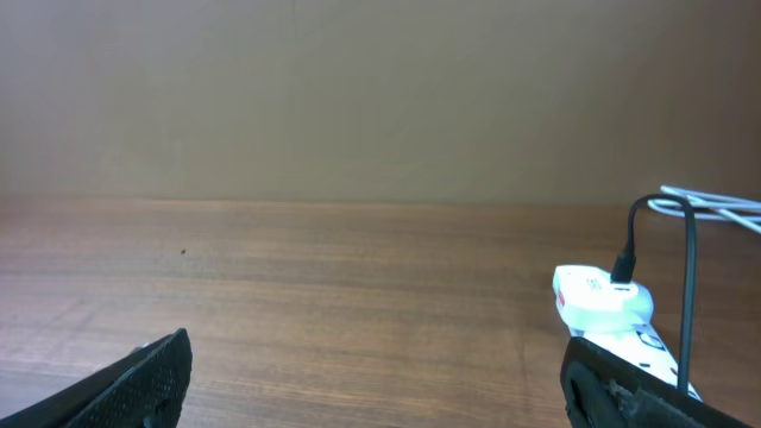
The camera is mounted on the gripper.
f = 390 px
What's the range from the camera to the socket at (x=601, y=296) in cm? Reply in plain English. 31.8 centimetres.
Does the socket at (x=601, y=296) lie left or right of the jaws? Reply in plain English. Right, as far as I can tell.
